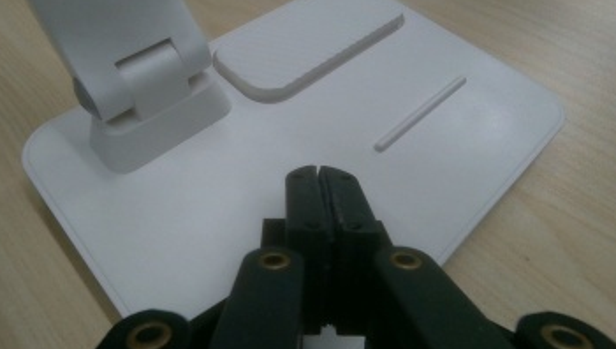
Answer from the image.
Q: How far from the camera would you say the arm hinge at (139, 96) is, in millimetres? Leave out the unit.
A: 108
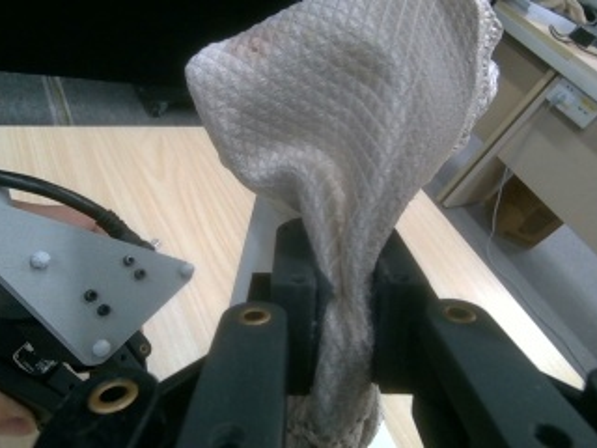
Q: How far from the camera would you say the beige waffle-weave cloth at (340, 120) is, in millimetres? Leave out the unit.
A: 80
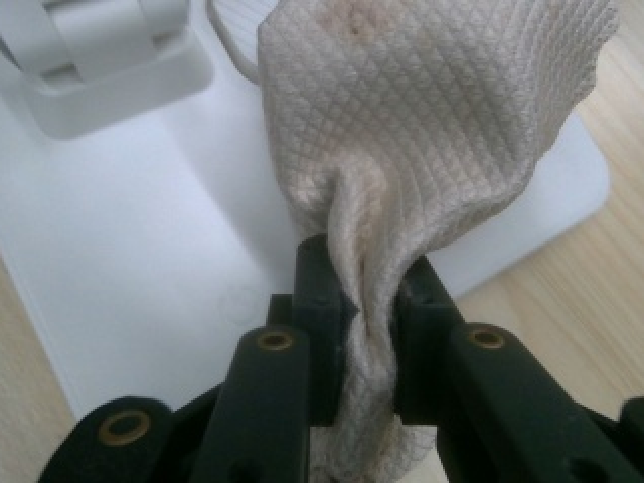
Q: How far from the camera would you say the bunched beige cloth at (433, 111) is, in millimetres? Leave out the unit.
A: 78
